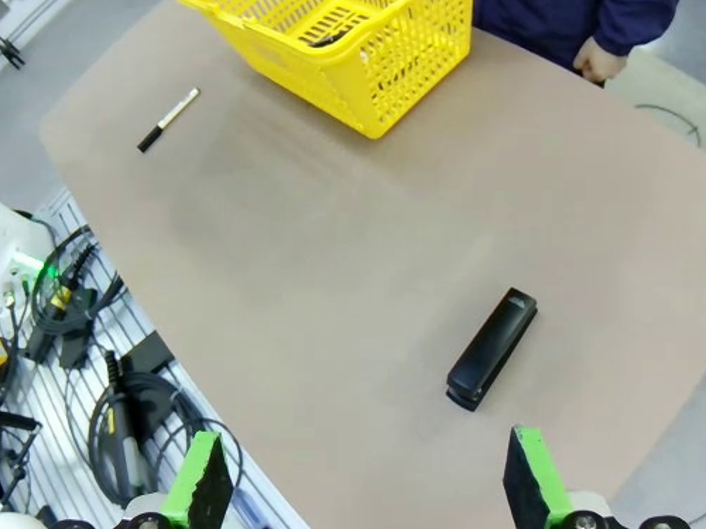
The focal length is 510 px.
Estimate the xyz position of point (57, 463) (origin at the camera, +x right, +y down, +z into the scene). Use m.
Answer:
(-0.465, 0.308, 0.673)

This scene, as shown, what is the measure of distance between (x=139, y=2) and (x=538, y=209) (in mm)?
3032

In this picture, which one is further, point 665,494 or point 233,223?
point 665,494

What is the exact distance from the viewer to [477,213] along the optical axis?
547mm

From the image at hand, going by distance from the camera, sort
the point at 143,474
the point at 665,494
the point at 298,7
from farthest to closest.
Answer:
the point at 665,494 > the point at 298,7 > the point at 143,474

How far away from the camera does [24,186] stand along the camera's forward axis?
7.570 ft

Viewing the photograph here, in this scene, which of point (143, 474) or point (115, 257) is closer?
point (143, 474)

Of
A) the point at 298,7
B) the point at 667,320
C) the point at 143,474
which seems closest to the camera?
the point at 667,320

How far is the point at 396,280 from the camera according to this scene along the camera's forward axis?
560mm

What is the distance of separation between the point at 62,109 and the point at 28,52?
3.098 metres

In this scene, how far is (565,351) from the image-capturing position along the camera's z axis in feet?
1.488

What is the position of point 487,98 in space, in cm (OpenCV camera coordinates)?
(16.5, -20.5, 59.6)

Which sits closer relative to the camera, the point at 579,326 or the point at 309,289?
the point at 579,326

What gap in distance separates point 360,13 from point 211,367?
56.1cm

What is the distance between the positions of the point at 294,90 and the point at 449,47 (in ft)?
0.756

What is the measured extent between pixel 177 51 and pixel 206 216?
0.462 metres

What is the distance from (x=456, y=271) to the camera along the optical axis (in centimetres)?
53.2

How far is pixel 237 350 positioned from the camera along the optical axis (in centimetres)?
61.4

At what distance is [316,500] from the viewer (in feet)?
1.628

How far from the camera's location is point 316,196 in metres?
0.651

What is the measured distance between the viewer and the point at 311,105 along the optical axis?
71.9cm

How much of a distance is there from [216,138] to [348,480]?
1.825 feet

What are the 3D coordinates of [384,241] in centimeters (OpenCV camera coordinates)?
(3.6, -2.6, 58.4)
